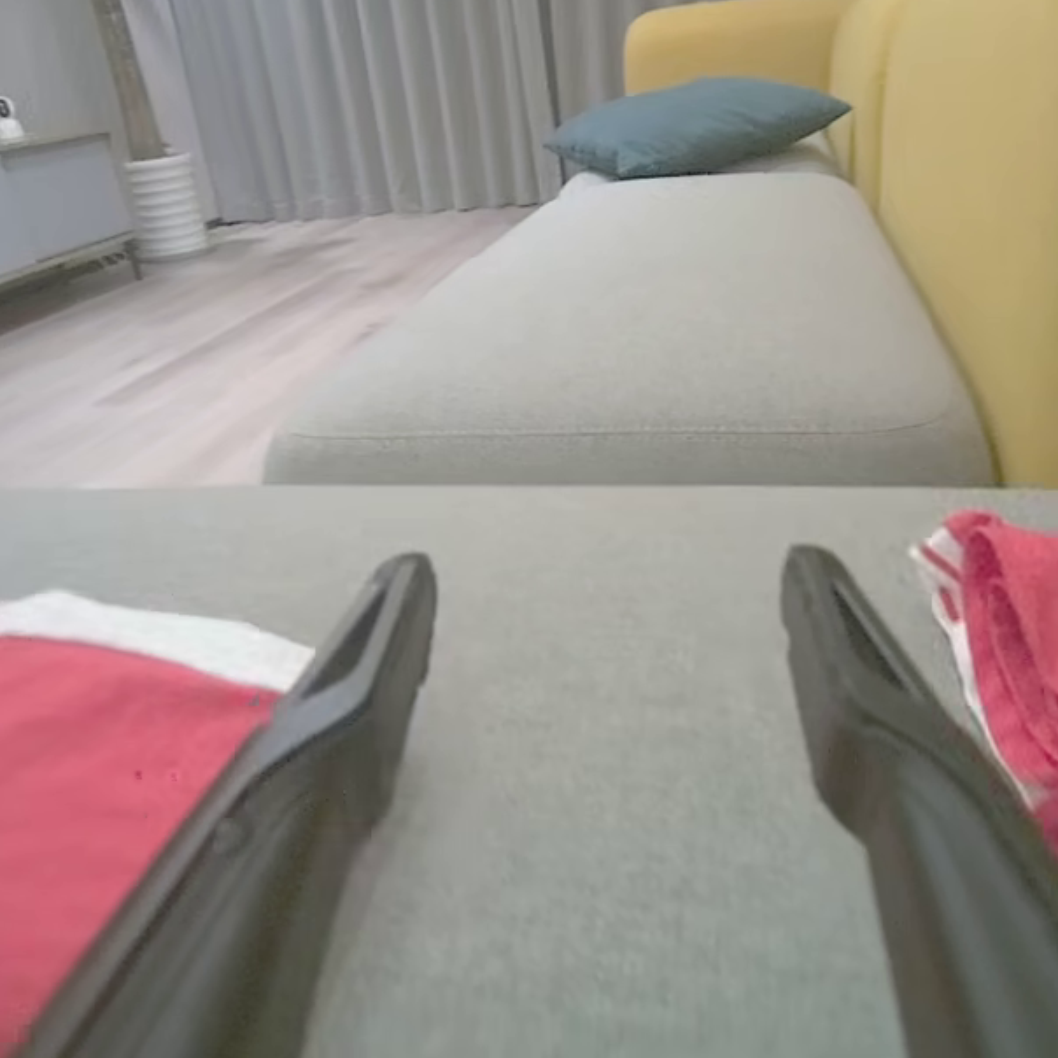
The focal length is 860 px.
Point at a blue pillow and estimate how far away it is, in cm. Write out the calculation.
Pixel: (715, 121)
Endpoints: (564, 158), (832, 96)
Apparent size = √((832 - 564)² + (158 - 96)²) = 275 px
True size ≈ 53.6 cm
Depth = focal length · true size / apparent size = 860 · 53.6 / 275 = 167.6 cm
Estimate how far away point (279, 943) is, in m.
0.07
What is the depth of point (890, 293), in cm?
80.4
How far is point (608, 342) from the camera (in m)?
0.69
